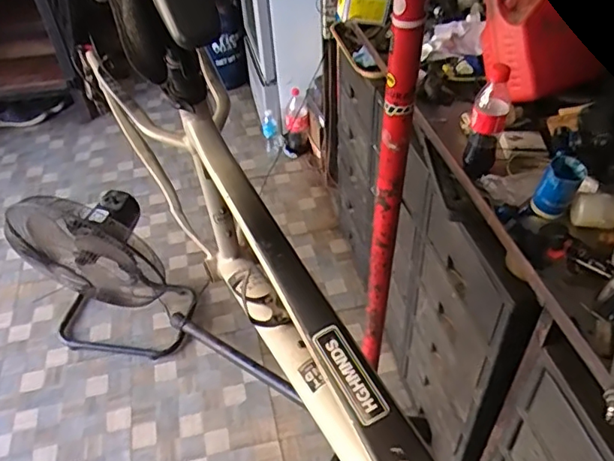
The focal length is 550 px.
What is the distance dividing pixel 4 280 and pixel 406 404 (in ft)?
4.587

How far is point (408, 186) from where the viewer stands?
1.241m

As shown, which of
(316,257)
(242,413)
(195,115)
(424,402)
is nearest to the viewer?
(195,115)

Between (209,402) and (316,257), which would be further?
(316,257)

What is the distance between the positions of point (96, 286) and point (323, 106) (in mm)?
1068

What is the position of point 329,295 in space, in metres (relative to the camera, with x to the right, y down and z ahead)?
(0.076, 0.216, 1.839)

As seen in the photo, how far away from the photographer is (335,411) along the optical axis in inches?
21.52

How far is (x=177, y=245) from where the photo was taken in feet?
6.597

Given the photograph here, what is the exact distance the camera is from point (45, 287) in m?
1.872

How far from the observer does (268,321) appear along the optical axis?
0.674 metres

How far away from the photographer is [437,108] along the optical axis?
108.9cm

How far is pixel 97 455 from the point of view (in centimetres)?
147.1

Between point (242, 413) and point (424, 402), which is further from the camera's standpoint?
point (242, 413)

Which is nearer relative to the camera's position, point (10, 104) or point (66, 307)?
point (66, 307)

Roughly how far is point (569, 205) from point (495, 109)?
0.184 metres

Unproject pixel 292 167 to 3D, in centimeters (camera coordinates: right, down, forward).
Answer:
(-6.2, -26.3, 232.8)

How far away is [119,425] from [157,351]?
23.6cm

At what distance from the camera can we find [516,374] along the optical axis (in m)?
0.933

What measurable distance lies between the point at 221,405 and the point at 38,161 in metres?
1.455

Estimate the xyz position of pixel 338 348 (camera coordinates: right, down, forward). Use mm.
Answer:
(26, 97, 459)

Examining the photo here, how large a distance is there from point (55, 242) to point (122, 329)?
375mm

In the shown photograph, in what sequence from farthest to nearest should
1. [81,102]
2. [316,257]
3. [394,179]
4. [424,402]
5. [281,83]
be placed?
[81,102], [281,83], [316,257], [424,402], [394,179]

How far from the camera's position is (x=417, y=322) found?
1.343 meters
